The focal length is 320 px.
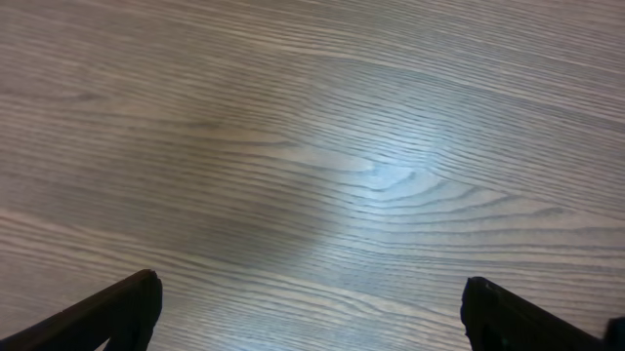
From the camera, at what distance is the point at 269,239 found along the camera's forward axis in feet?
0.96

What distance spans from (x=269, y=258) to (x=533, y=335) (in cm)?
24.8

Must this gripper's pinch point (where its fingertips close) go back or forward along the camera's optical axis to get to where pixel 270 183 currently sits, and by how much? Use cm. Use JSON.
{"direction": "forward", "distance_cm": 19.6}

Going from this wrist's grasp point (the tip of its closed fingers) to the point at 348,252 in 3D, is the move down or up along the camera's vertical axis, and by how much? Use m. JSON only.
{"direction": "down", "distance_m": 0.037}

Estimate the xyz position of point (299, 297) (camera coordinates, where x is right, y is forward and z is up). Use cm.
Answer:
(-1.3, 29.6, -11.4)

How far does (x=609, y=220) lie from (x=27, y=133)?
549 mm

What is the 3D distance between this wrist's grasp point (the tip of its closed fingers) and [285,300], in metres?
0.22

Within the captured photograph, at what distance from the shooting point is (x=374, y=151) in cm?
29.3

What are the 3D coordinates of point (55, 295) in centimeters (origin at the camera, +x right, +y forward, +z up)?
(-24.0, 29.1, -11.1)

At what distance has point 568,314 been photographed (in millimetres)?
302

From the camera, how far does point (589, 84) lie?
29.5cm

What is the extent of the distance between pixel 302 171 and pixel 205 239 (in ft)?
0.36

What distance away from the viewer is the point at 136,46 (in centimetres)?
28.5

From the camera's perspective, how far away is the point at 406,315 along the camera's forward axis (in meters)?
0.30

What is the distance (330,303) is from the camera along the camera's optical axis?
29.7 centimetres

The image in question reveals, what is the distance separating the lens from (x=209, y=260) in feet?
0.96

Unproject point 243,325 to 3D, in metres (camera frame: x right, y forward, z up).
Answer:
(-0.066, 0.296, -0.140)

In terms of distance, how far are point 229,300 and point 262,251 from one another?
0.06 m

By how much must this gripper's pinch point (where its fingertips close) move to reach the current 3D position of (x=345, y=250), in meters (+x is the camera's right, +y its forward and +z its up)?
(0.030, 0.200, -0.035)

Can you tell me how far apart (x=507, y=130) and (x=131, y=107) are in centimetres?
34.8

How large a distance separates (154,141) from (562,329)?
0.998ft

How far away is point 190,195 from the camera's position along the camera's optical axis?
0.953ft
